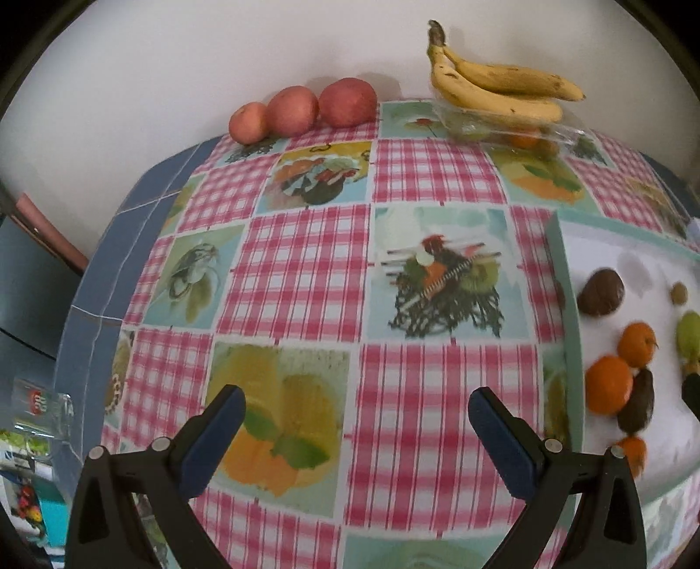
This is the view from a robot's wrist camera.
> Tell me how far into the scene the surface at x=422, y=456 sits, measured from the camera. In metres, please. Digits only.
0.142
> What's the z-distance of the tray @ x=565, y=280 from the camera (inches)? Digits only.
5.7
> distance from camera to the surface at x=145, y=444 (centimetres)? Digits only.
17.2
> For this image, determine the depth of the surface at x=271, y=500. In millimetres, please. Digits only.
142
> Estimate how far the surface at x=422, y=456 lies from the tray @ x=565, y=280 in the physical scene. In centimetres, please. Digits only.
15.2
